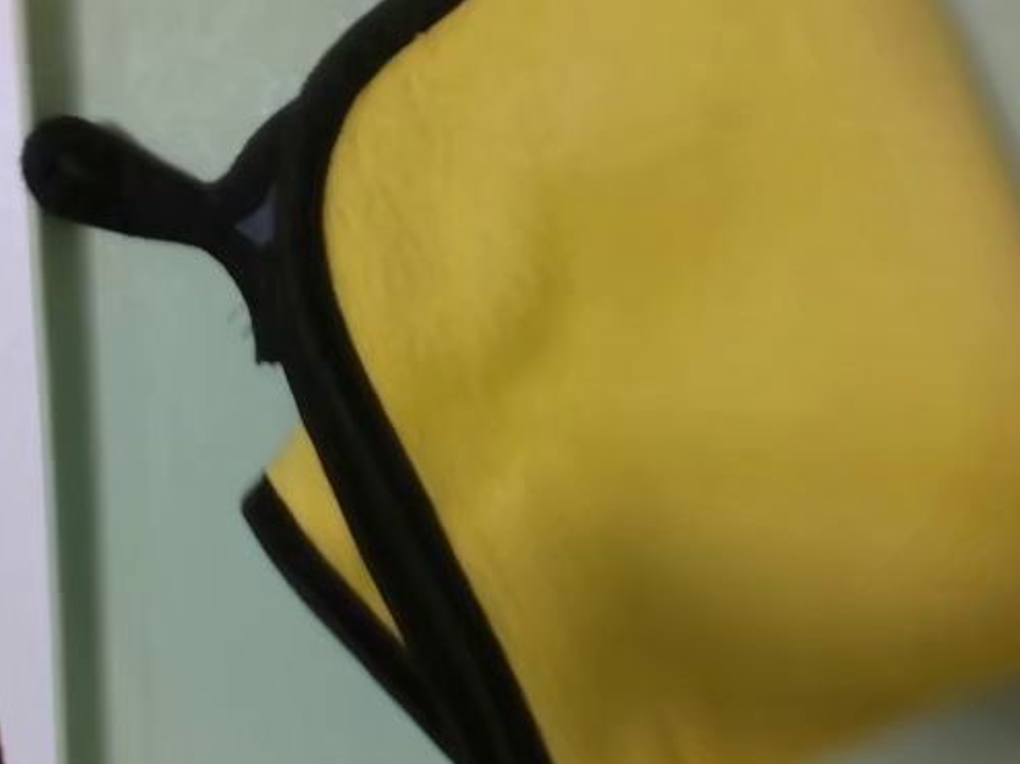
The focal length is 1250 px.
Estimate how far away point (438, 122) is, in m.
0.242
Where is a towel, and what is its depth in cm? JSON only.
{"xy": [686, 407], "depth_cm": 24.3}
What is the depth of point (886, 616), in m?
0.242
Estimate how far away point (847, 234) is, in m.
0.233
